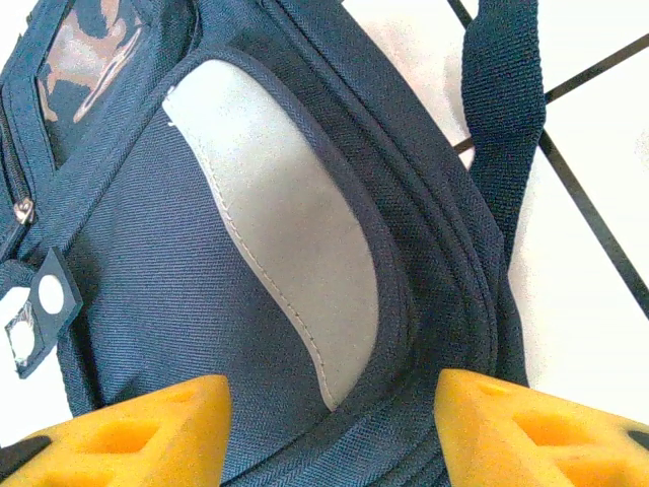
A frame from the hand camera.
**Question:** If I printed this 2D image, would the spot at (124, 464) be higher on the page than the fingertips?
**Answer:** No.

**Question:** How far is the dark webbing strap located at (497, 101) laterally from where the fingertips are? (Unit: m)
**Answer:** Right by 0.055 metres.

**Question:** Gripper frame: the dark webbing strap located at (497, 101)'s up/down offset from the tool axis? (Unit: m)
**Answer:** Up by 0.057 metres.

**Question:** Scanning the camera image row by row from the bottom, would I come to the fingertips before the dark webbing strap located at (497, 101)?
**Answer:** Yes.

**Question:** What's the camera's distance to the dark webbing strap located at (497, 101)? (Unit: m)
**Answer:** ~0.131 metres.

